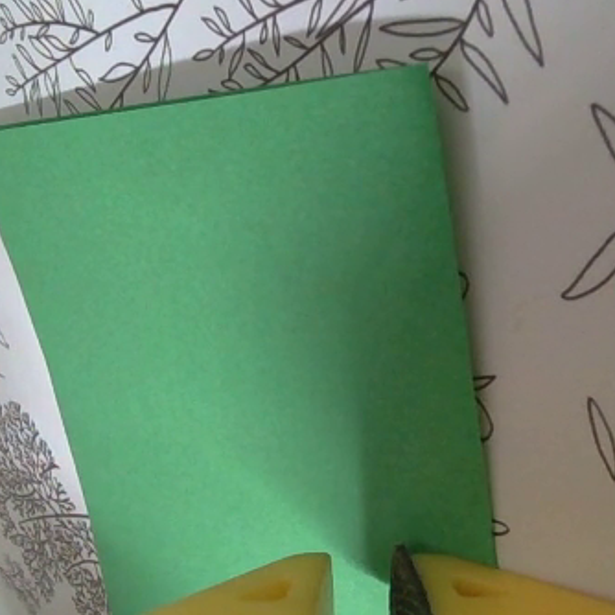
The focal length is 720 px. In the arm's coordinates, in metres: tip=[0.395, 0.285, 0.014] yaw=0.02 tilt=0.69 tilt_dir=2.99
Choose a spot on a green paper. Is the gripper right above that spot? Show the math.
Green paper: pixel (234, 262)
Where the gripper would land: (383, 577)
Gap right in the image ≈ -0.022 m
Gap up in the image ≈ 0.039 m
Image right, in the arm's axes = (cos(yaw), sin(yaw)) = (cos(0.02), sin(0.02)) = (1.000, 0.020)
Image up, in the arm's axes = (-sin(yaw), cos(yaw)) = (-0.020, 1.000)
Move = gap right · image right + gap up · image up = -0.022 · (1.000, 0.020) + 0.039 · (-0.020, 1.000) = (-0.023, 0.039) m
Goal = tip + move = (0.395, 0.285) + (-0.023, 0.039) = (0.372, 0.324) m
Distance to move = √((-0.023)² + 0.039²) = 0.045 m
Lined up (within 0.02 m)? 0.045 ≥ 0.02, so no
